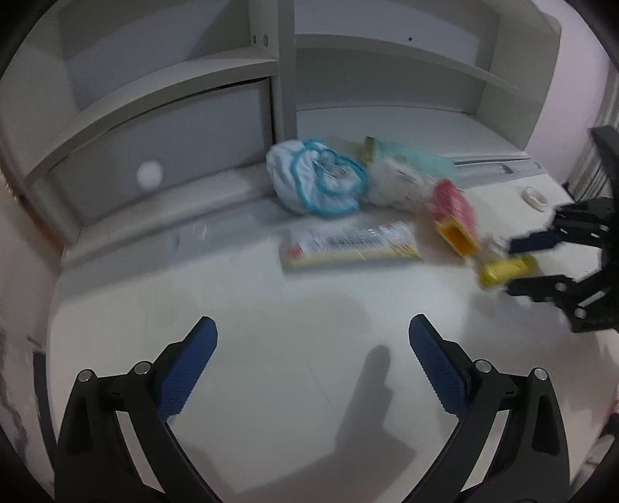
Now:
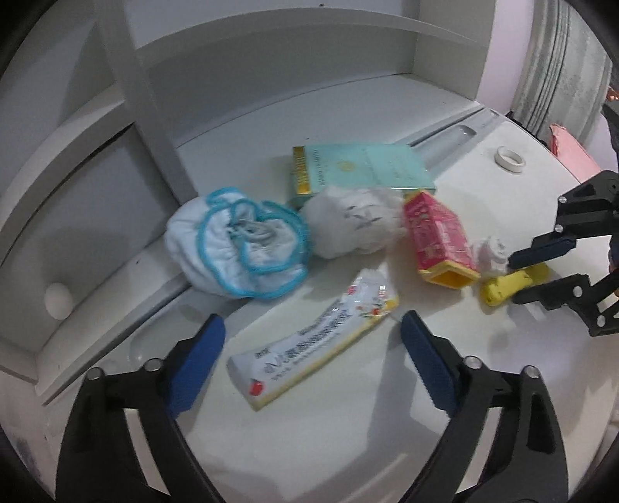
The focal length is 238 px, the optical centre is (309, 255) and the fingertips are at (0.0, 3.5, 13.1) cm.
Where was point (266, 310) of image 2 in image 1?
[322, 223]
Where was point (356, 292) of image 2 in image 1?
[389, 228]
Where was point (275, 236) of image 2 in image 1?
[344, 175]
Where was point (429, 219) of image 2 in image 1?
[449, 194]
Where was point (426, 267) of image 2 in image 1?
[439, 219]
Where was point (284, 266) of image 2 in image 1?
[345, 194]
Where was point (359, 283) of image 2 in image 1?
[392, 224]
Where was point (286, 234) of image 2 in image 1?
[352, 176]
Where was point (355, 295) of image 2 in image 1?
[388, 230]
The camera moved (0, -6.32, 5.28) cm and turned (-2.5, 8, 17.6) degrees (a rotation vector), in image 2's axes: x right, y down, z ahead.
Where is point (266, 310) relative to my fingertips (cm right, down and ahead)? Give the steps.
Same point in image 1: (322, 223)
Lens distortion: small
Corrected for the turn = (322, 223) rotated by (2.5, -8, -17.6) degrees = (277, 215)
Disparity in y = 215 - 310 = -95 px
Pixels from centre = 215 - 255 = -40 px
Depth = (focal length · move down - pixels from centre · move ahead) / disparity = (238 · (-6.32) - (-40) · 5.28) / (-95) = (-1504.16 - (-211.2)) / (-95) = -1292.96 / (-95) = 13.6 cm
Right of the camera = (x - centre x) · depth / focal length = (266 - 309) · 13.6 / 238 = -2.5 cm
Down from the camera = (y - centre y) · depth / focal length = (310 - 255) · 13.6 / 238 = 3.1 cm
Offset = (right, down, depth) - fingertips = (-2.5, 3.1, 13.6) - (0.0, 3.5, 13.1) = (-2.5, -0.4, 0.5) cm
Between the fingers? maybe
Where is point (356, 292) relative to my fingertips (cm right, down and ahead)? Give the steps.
Same point in image 1: (389, 228)
Lens distortion: small
Corrected for the turn = (389, 228) rotated by (2.5, -8, -17.6) degrees = (341, 201)
Disparity in y = 201 - 292 = -91 px
Pixels from centre = 201 - 255 = -54 px
Depth = (focal length · move down - pixels from centre · move ahead) / disparity = (238 · (-6.32) - (-54) · 5.28) / (-91) = (-1504.16 - (-285.12)) / (-91) = -1219.04 / (-91) = 13.4 cm
Right of the camera = (x - centre x) · depth / focal length = (356 - 309) · 13.4 / 238 = 2.6 cm
Down from the camera = (y - centre y) · depth / focal length = (292 - 255) · 13.4 / 238 = 2.1 cm
Offset = (right, down, depth) - fingertips = (2.6, 2.1, 13.4) - (0.0, 3.5, 13.1) = (2.6, -1.4, 0.3) cm
Between the fingers? maybe
